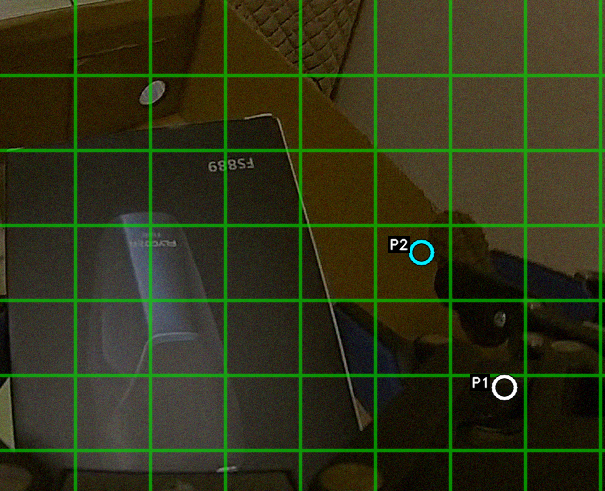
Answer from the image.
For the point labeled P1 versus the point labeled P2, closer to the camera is the point labeled P1.
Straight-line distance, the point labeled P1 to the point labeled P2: 10.4 inches.
